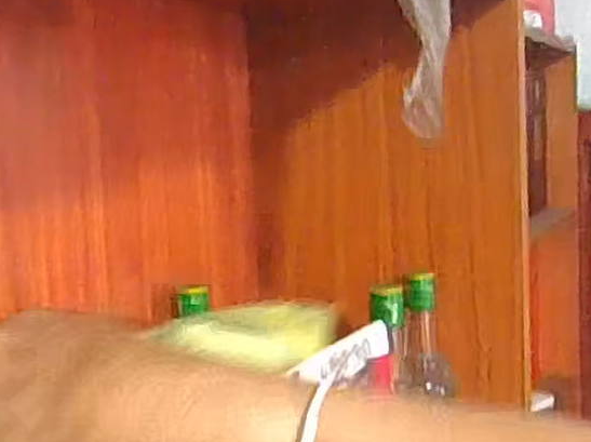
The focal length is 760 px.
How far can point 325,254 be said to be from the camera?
0.790 meters

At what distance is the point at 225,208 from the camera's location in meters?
0.785

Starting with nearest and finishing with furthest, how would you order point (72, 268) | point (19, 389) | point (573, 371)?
1. point (19, 389)
2. point (72, 268)
3. point (573, 371)

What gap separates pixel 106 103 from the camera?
0.635 metres

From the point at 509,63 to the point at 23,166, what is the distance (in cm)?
43.2

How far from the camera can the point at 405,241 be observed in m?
0.751

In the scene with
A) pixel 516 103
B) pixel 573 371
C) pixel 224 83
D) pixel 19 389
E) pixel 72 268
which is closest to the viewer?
pixel 19 389

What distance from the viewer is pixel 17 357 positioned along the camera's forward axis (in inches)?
9.31

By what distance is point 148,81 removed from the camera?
26.65 inches

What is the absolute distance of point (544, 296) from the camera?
149.5 centimetres

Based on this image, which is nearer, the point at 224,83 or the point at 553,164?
the point at 224,83

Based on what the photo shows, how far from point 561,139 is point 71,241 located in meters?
1.128

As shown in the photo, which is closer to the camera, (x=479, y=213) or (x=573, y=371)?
(x=479, y=213)

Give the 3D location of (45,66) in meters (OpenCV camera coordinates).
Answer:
(-0.191, -0.119, 0.581)

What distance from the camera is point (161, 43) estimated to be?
68.8 centimetres

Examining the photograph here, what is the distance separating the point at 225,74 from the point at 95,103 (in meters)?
0.190

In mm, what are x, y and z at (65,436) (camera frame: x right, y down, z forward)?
(-63, 59, 211)

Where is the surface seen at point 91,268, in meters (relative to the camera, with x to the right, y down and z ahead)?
(-0.167, 0.039, 0.625)

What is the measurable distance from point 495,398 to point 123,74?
451mm

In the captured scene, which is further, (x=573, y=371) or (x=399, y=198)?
(x=573, y=371)

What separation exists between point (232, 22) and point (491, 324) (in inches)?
15.69

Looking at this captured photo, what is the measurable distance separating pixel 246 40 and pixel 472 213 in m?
0.299

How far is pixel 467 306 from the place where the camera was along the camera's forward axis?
72.4cm
